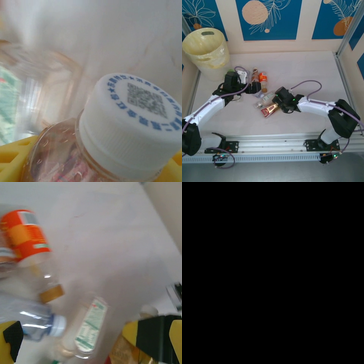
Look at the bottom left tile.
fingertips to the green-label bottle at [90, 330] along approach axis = 0.092 m
